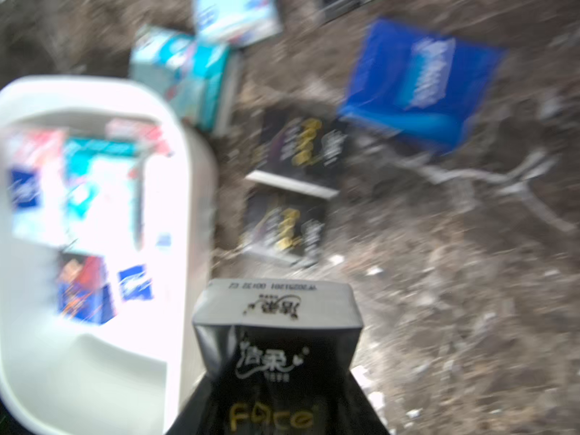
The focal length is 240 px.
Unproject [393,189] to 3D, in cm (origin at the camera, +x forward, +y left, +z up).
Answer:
(18.4, -7.4, 1.9)

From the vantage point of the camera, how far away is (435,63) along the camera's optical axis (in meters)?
0.15

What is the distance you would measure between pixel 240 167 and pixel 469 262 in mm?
181

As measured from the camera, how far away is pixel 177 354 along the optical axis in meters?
0.15

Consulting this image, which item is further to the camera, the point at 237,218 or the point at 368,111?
the point at 237,218

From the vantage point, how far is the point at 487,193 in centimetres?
17.5

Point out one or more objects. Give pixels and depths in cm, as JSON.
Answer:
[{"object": "black Face pack", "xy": [276, 327], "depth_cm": 5.7}]

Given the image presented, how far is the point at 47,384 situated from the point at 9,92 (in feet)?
0.72

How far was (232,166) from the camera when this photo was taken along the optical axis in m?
0.20

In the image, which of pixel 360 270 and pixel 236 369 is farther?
pixel 360 270

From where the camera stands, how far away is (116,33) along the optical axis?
0.20 meters

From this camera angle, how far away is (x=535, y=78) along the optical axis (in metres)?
0.17

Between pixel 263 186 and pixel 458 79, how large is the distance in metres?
0.13

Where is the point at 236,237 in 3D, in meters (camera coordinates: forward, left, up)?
(0.205, 0.047, -0.016)

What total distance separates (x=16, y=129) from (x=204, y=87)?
13.1 cm

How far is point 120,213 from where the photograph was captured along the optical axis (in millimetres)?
150

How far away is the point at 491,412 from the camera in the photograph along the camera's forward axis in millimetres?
189

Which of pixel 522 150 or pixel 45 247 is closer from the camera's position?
pixel 522 150
